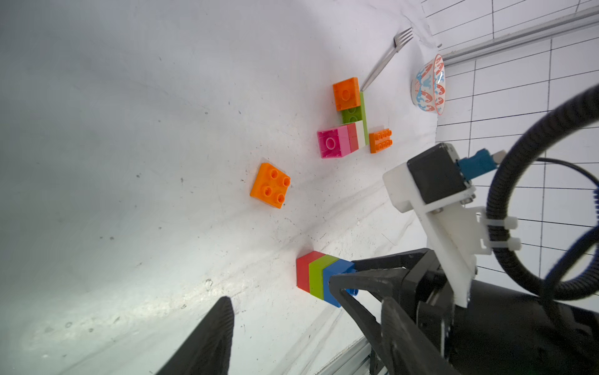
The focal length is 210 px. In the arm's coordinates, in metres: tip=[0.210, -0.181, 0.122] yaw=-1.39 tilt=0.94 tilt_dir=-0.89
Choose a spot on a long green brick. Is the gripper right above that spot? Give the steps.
Long green brick: pixel (325, 261)
Where the gripper would land: (205, 251)
Error right in the image ≈ 0.111 m
Error up in the image ≈ -0.032 m
Image right, in the arm's axes = (cos(yaw), sin(yaw)) = (cos(-1.39), sin(-1.39)) = (0.180, -0.984)
Image up, in the arm's axes = (-sin(yaw), cos(yaw)) = (0.984, 0.180)
Move = error right × image right + error up × image up = 0.111 × (0.180, -0.984) + (-0.032) × (0.984, 0.180) = (-0.012, -0.115) m
Target = tip + move = (0.210, -0.181) + (-0.012, -0.115) = (0.198, -0.296) m
Distance to move = √((-0.012)² + (-0.115)²) = 0.116 m
Lined up (within 0.02 m)? 0.116 ≥ 0.02, so no
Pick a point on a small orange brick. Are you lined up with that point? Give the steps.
Small orange brick: pixel (381, 142)
Where the gripper would land: (205, 251)
Error right in the image ≈ 0.294 m
Error up in the image ≈ 0.105 m
Image right, in the arm's axes = (cos(yaw), sin(yaw)) = (cos(-1.39), sin(-1.39)) = (0.180, -0.984)
Image up, in the arm's axes = (-sin(yaw), cos(yaw)) = (0.984, 0.180)
Move = error right × image right + error up × image up = 0.294 × (0.180, -0.984) + 0.105 × (0.984, 0.180) = (0.156, -0.270) m
Target = tip + move = (0.210, -0.181) + (0.156, -0.270) = (0.366, -0.451) m
Distance to move = √(0.156² + (-0.270)²) = 0.312 m
Lined up (within 0.02 m)? 0.312 ≥ 0.02, so no
